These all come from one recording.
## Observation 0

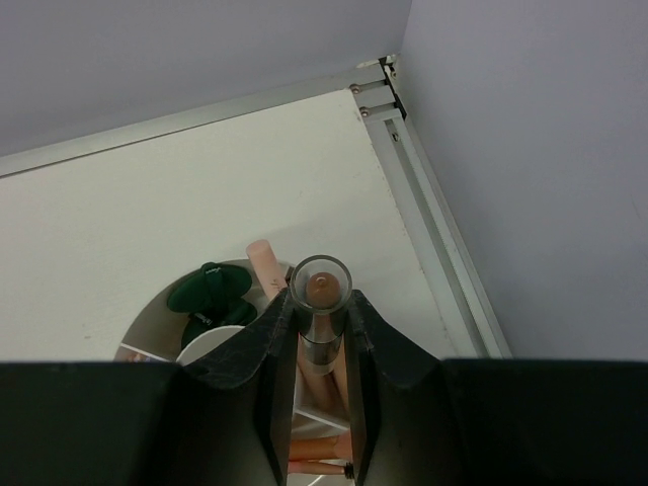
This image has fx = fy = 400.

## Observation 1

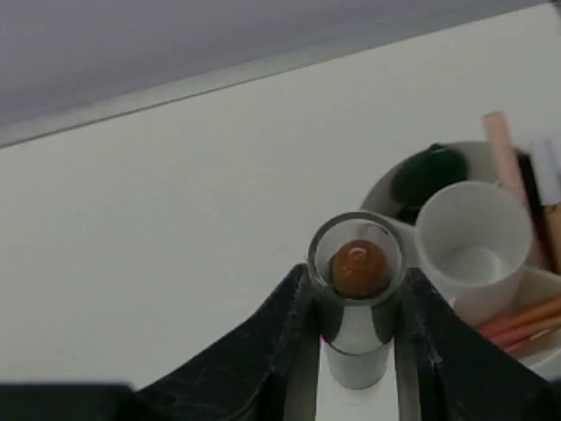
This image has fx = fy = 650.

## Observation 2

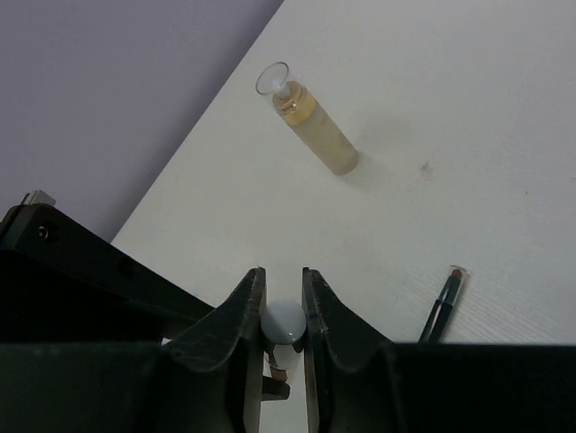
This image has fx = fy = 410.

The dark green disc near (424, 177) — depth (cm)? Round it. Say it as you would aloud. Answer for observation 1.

forty centimetres

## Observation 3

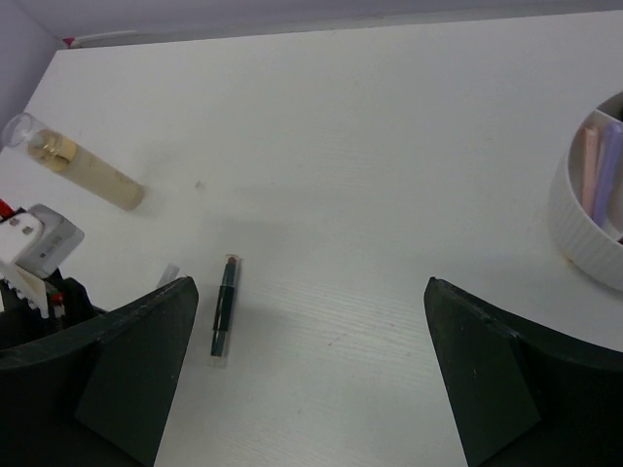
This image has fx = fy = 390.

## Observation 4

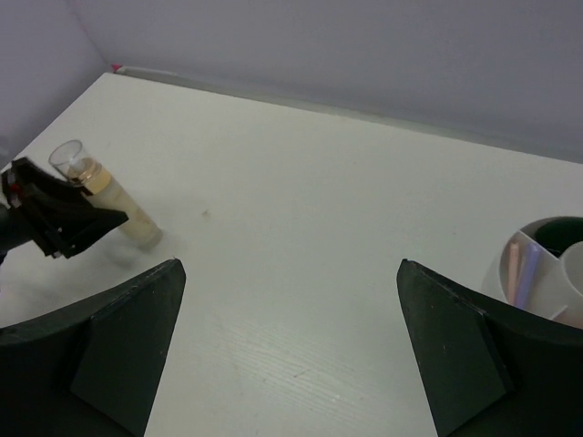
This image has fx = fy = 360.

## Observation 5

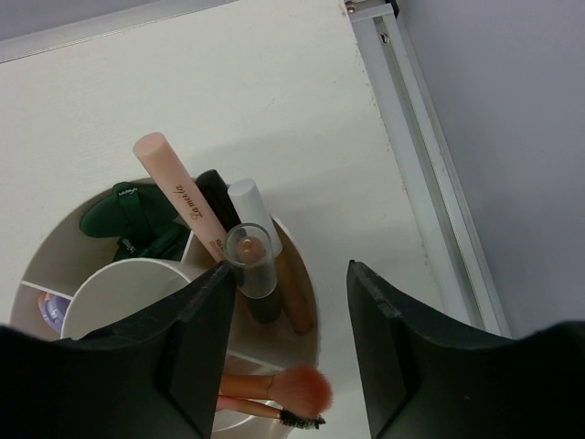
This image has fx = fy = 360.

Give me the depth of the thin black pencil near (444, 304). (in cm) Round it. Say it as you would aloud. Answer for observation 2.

thirty-eight centimetres

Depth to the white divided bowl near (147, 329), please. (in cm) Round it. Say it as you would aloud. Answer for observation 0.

twenty-three centimetres

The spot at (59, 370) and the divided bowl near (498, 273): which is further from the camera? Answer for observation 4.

the divided bowl near (498, 273)

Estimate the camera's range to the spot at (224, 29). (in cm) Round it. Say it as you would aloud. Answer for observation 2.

eighty centimetres

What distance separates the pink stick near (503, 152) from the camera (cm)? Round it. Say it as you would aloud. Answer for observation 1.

thirty-six centimetres

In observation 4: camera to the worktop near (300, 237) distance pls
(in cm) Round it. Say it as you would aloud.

fifty centimetres

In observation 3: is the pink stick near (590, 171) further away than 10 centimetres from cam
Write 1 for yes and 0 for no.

1

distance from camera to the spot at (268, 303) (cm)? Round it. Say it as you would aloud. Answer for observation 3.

forty-one centimetres

